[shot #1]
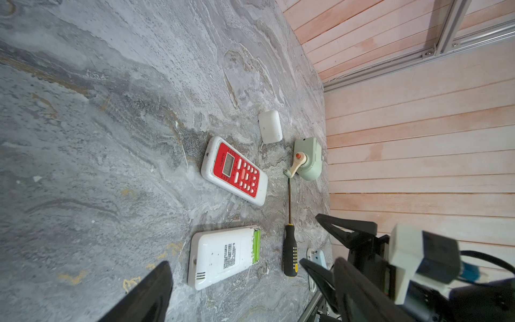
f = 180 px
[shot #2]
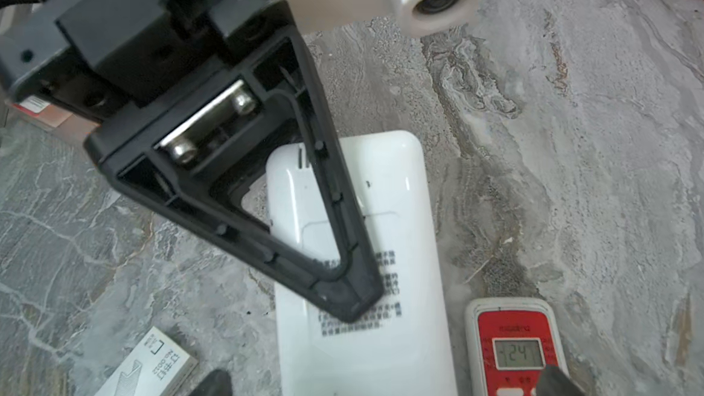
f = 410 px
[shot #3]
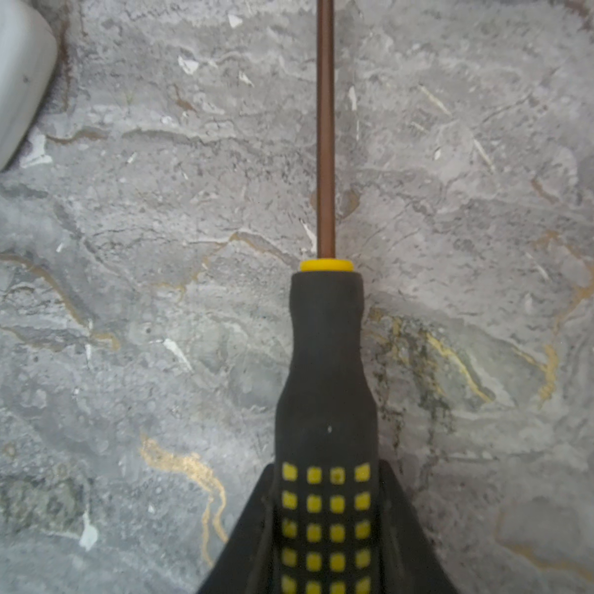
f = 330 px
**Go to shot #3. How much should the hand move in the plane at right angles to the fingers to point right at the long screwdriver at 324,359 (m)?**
About 0.001 m to the right and 0.042 m up.

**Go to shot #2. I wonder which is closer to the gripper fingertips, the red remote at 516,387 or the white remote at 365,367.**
Nearer: the white remote

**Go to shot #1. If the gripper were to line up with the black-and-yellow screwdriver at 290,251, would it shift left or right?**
Looks like right.

